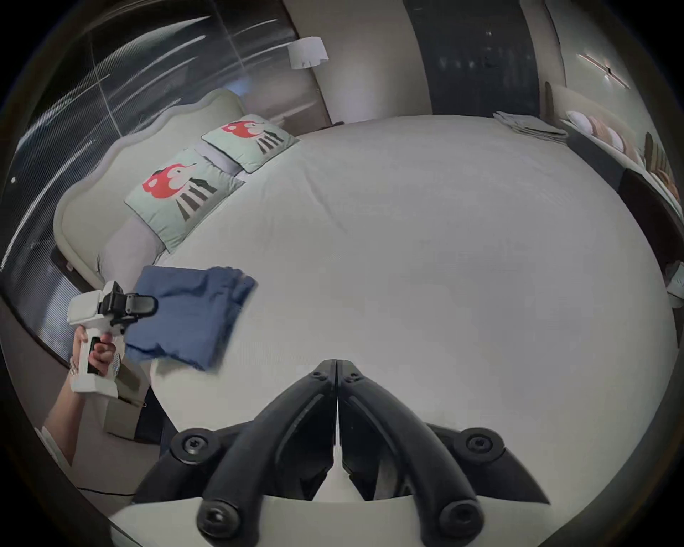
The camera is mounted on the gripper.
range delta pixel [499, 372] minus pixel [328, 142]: -64 cm
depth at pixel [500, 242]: 22 cm
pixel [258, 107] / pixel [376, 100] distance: 147 cm
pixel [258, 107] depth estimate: 128 cm
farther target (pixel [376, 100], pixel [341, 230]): pixel [376, 100]
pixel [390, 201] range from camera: 34 cm
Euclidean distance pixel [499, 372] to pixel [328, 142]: 95 cm
